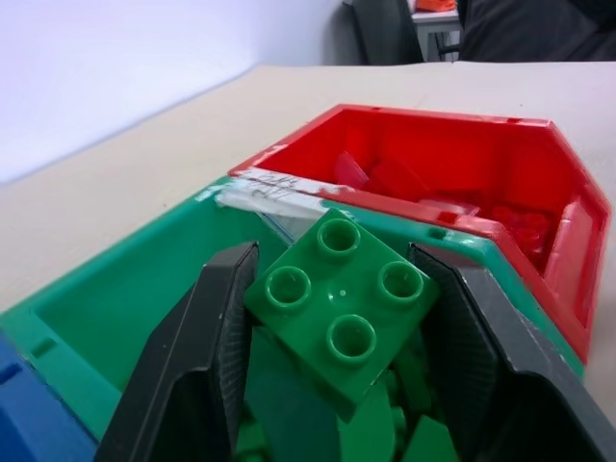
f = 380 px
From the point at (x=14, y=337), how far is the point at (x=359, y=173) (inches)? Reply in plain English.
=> Approximately 8.1 in.
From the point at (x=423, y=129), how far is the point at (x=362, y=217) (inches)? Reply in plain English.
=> Approximately 4.9 in.
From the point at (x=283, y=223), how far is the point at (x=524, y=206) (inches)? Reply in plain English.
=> Approximately 6.0 in.
